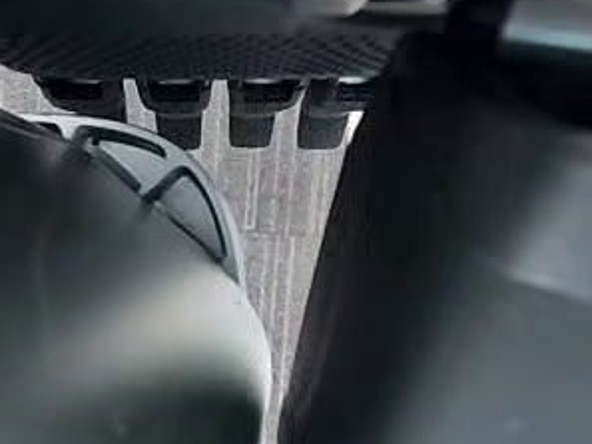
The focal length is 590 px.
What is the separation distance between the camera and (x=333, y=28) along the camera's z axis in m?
0.068

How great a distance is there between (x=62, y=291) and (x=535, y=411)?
0.066 m

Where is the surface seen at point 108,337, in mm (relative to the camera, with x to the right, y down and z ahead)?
(-29, 18, 88)

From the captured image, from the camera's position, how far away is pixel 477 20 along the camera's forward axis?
0.191ft

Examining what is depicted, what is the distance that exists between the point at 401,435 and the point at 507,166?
28 millimetres

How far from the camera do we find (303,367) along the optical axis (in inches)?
3.16

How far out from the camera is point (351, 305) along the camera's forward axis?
6.8 centimetres

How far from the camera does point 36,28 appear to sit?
0.219 feet

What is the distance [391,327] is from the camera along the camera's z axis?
60mm

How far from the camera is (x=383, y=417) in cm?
6.1

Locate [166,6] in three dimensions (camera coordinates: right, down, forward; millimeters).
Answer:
(-14, -22, 62)

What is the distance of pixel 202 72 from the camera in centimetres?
8.0

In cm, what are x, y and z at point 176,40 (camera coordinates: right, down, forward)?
(-1.4, -2.1, 7.0)

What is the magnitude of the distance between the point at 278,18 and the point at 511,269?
0.116 feet

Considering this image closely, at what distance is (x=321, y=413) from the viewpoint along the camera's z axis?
0.233 ft
